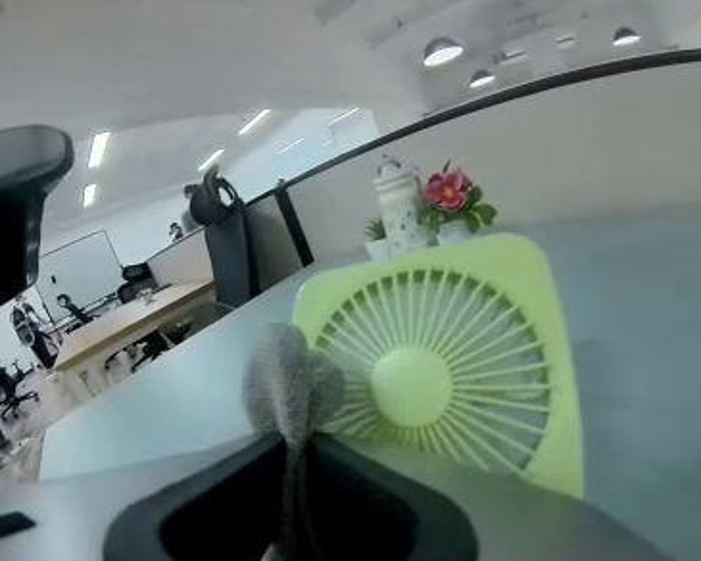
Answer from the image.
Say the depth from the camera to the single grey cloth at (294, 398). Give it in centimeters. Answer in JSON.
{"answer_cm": 9.7}
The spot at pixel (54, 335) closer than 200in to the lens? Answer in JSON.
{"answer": true}
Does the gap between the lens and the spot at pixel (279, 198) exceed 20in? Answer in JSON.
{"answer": true}
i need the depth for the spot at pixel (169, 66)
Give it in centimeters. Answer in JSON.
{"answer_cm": 188.6}
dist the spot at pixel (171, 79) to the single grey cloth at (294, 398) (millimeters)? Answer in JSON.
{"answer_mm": 2973}
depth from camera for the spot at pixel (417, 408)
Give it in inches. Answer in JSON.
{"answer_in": 5.0}
